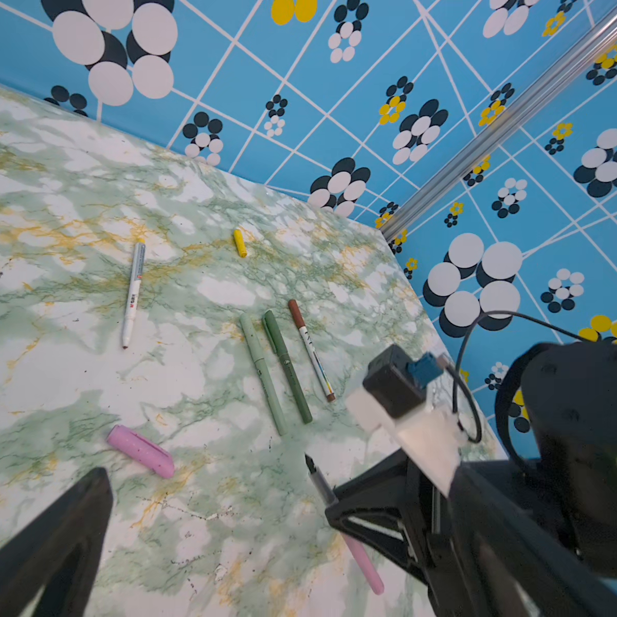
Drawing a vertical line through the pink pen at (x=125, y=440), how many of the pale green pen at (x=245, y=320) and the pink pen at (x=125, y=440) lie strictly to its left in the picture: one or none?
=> None
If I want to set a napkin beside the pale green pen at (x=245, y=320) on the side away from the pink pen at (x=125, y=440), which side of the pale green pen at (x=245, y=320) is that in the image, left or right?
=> Right
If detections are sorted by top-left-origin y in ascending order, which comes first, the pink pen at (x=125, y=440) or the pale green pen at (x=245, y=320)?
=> The pale green pen
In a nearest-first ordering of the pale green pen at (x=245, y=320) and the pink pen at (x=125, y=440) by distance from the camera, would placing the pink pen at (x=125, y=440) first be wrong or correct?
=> Correct
